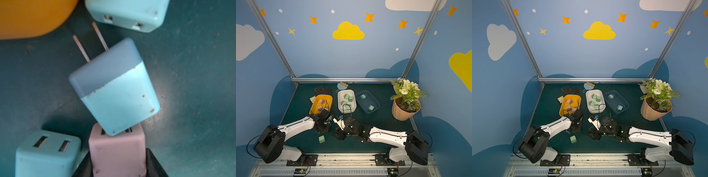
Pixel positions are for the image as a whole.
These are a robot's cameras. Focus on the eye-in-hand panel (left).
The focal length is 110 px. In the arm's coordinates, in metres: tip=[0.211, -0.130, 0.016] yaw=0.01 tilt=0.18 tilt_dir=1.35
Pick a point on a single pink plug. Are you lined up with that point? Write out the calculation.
Single pink plug: at (116, 151)
Spot straight below the gripper: (120, 148)
Offset right in the image ≈ -0.004 m
Offset up in the image ≈ 0.019 m (as if seen from straight overhead; perspective puts the point's pixel below the landing spot)
Image right, in the arm's axes = (cos(yaw), sin(yaw)) = (cos(0.01), sin(0.01)) = (1.000, 0.010)
Image up, in the arm's axes = (-sin(yaw), cos(yaw)) = (-0.010, 1.000)
Move = offset right × image right + offset up × image up = -0.004 × (1.000, 0.010) + 0.019 × (-0.010, 1.000) = (-0.004, 0.019) m
New position = tip + move = (0.211, -0.130) + (-0.004, 0.019) = (0.207, -0.111) m
Length of the move = √((-0.004)² + 0.019²) = 0.019 m
Lined up (within 0.02 m)? 0.019 < 0.02, so yes
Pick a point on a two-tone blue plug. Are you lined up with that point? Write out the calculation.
Two-tone blue plug: at (117, 93)
Spot straight below the gripper: (120, 148)
Offset right in the image ≈ -0.002 m
Offset up in the image ≈ 0.056 m
Image right, in the arm's axes = (cos(yaw), sin(yaw)) = (cos(0.01), sin(0.01)) = (1.000, 0.010)
Image up, in the arm's axes = (-sin(yaw), cos(yaw)) = (-0.010, 1.000)
Move = offset right × image right + offset up × image up = -0.002 × (1.000, 0.010) + 0.056 × (-0.010, 1.000) = (-0.003, 0.056) m
New position = tip + move = (0.211, -0.130) + (-0.003, 0.056) = (0.208, -0.074) m
Length of the move = √((-0.003)² + 0.056²) = 0.056 m
Lined up (within 0.02 m)? 0.056 ≥ 0.02, so no
